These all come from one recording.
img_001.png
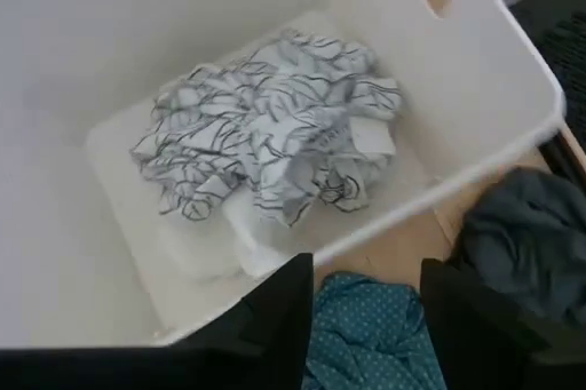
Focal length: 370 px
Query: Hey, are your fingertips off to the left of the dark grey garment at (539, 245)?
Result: Yes.
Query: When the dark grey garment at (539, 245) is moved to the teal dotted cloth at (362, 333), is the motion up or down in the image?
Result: down
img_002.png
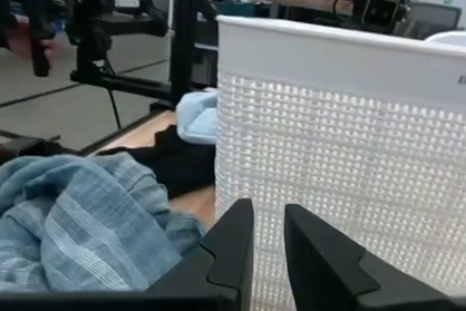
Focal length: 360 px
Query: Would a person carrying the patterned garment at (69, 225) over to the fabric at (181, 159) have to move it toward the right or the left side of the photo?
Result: right
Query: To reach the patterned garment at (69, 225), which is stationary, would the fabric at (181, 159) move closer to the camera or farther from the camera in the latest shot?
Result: closer
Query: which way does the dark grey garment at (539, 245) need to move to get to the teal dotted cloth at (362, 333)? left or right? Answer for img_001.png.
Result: left
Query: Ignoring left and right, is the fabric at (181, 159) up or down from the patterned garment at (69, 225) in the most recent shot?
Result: up
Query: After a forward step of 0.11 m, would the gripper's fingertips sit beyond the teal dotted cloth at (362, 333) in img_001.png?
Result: No.
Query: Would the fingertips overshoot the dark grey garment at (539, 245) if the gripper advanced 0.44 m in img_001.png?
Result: Yes.
